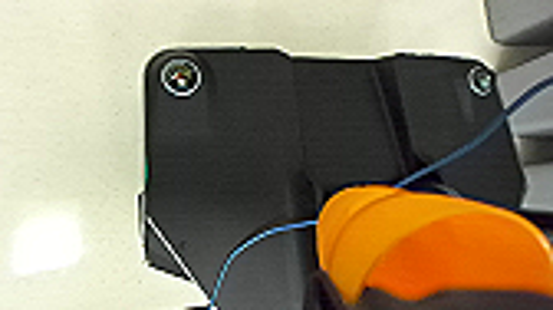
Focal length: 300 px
1. please estimate depth for the orange bowl at (446, 242)
172 millimeters
2. please estimate depth for point (271, 242)
404 millimeters
3. please estimate depth for point (80, 166)
654 millimeters
4. please estimate depth for point (255, 77)
463 millimeters
